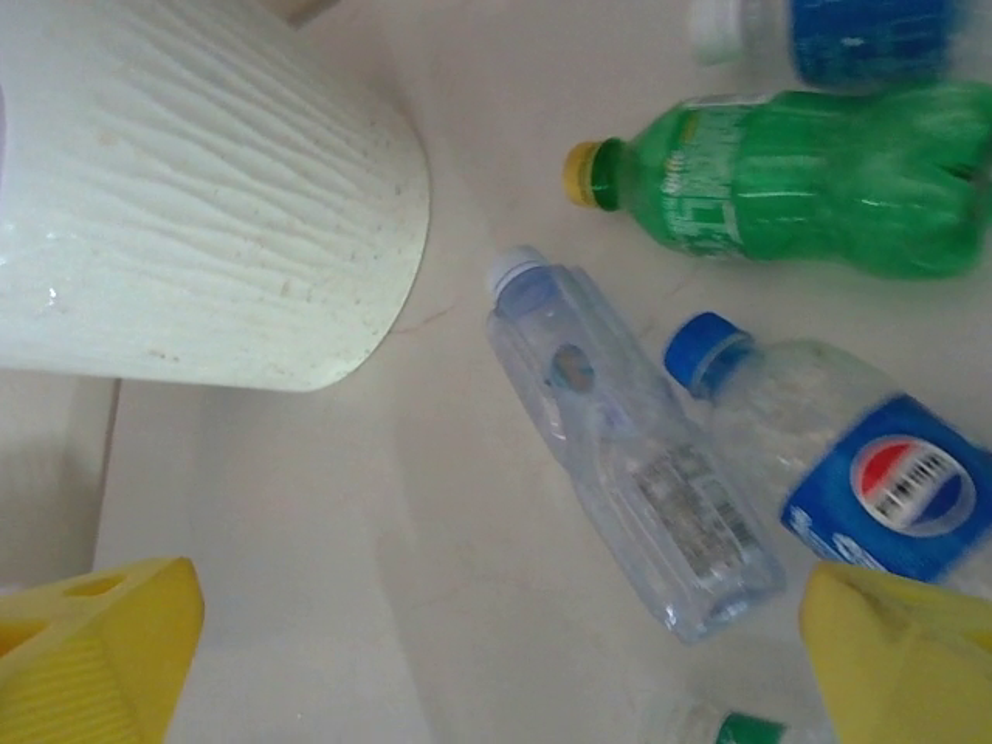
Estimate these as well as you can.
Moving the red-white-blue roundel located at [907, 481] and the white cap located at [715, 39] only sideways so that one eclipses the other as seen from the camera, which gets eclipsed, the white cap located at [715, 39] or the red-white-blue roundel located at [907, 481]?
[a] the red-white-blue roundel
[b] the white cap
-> [b]
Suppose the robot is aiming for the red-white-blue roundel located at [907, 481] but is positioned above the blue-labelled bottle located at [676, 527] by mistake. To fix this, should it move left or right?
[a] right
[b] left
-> [a]
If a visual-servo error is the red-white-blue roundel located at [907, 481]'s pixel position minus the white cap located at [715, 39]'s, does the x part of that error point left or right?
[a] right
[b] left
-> [a]
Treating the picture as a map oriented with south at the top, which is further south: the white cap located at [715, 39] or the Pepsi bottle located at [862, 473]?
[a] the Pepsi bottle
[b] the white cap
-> [b]
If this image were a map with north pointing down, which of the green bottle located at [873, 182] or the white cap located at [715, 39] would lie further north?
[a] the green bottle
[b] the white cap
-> [a]
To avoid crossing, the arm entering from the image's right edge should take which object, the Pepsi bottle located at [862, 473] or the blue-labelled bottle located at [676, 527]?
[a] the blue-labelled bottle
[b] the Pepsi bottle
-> [b]
